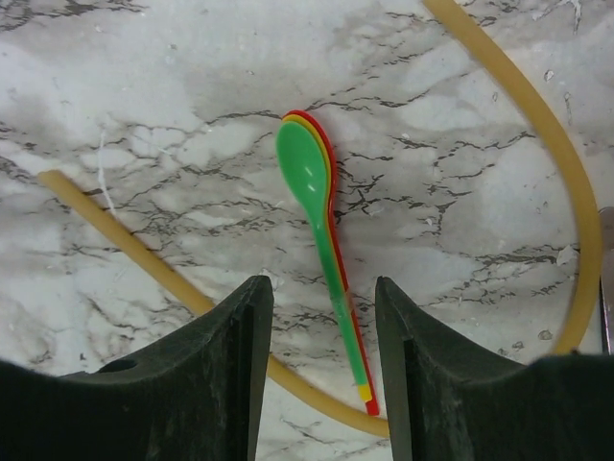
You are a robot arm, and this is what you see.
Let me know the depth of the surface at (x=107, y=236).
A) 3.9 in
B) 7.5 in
B
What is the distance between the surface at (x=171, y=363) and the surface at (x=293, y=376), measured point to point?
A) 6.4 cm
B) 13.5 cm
B
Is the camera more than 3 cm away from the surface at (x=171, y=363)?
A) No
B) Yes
B
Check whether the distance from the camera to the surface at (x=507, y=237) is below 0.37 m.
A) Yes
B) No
A
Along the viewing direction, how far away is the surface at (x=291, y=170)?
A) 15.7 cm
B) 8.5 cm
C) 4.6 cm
A
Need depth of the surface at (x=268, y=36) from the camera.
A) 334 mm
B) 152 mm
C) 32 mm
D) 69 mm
B
